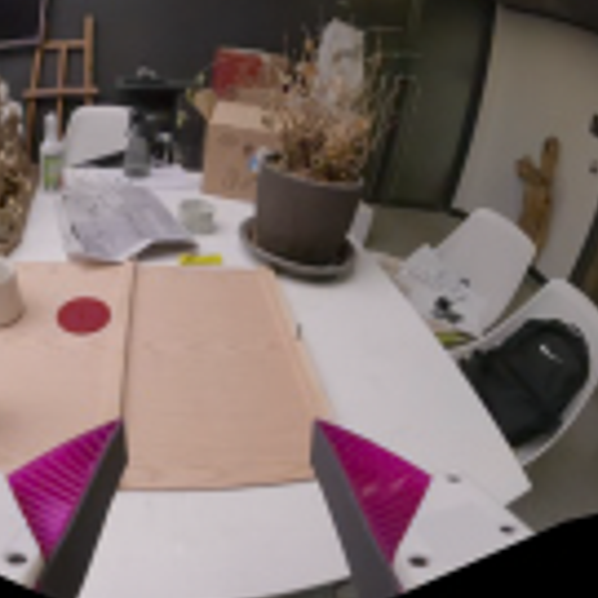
> quick check: the white table near column 392, row 343 or the point at column 480, row 148 closer to cam?
That would be the white table near column 392, row 343.
> Which one is closer to the lens, the potted dry plant near column 312, row 188 or the tan mat near column 205, row 365, in this image?
The tan mat, by the look of it.
> Give the depth of the black bag near column 533, row 378 relative to the camera. No need to be exact.
The depth is 94 centimetres.
> Which is the far one, the small red disc near column 86, row 316 or the cardboard box near column 245, row 135?
The cardboard box, it's more distant.
> From the camera's viewpoint, is the point at column 192, row 374 closer in than the point at column 400, row 254?
Yes
> Is the point at column 454, row 210 or is the point at column 480, row 68 the farther one from the camera?
It's the point at column 454, row 210.
> Is the gap between the camera and the point at column 485, row 343 smaller than 160 centimetres?
Yes
